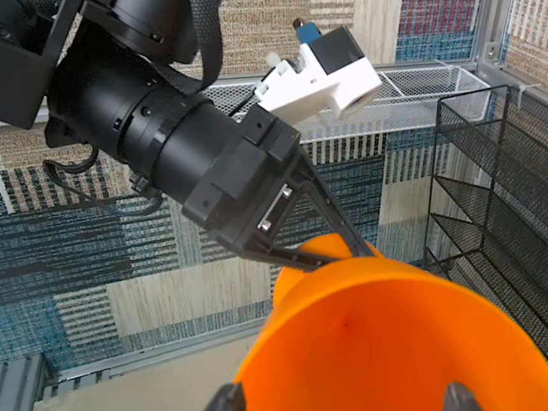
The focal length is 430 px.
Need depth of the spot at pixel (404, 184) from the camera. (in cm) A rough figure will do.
77 centimeters.

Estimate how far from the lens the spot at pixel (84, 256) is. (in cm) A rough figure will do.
69 centimeters.

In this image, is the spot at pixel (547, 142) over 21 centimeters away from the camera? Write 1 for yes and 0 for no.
1

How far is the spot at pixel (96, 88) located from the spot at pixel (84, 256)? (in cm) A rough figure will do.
50 centimeters.

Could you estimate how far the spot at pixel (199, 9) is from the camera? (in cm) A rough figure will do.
23 centimeters.

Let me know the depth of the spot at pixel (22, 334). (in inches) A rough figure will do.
29 inches.

